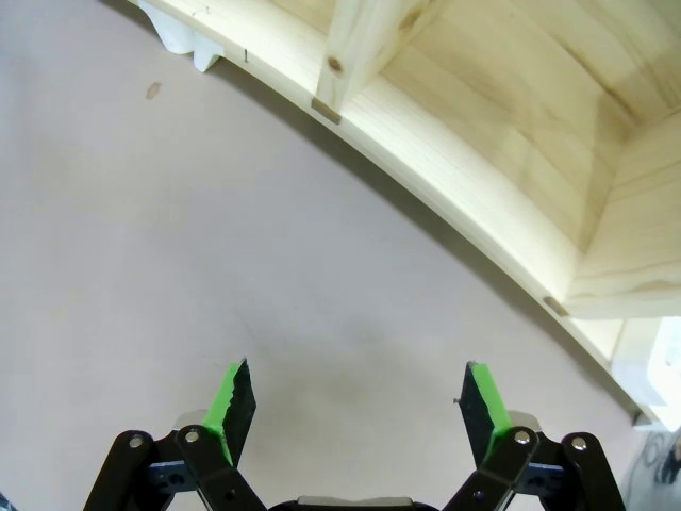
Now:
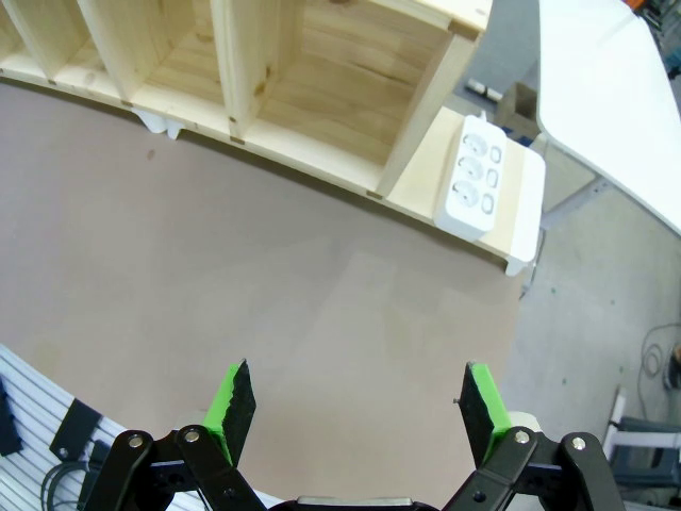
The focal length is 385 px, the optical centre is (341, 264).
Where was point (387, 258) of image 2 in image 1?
[516, 391]
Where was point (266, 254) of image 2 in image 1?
[323, 349]
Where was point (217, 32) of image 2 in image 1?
out of view
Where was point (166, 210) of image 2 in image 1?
[153, 207]
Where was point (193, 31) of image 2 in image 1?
out of view
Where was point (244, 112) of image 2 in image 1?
[367, 56]
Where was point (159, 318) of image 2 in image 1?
[107, 409]
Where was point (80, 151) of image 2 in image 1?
[48, 61]
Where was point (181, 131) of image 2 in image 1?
[217, 60]
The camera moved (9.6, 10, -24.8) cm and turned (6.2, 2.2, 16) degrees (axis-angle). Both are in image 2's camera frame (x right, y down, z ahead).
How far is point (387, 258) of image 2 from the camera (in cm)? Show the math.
In image 1: (516, 391)
Lens distortion: too large to triangulate
Estimated depth ≈ 52.5 cm
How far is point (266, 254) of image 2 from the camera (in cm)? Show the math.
In image 1: (323, 349)
Lens distortion: small
With the camera's turn undone = (323, 349) rotated by (-6.2, -2.2, -16) degrees = (338, 397)
Shift in y = 397 − 254 = 143 px
Pixels from centre = 397 − 264 = 133 px
Depth = (focal length × move down − pixels from centre × move ahead) / shift = (385 × 10 − 133 × (-24.8)) / 143 = (3850 − (-3298.4)) / 143 = 7148.4 / 143 = 50.0 cm
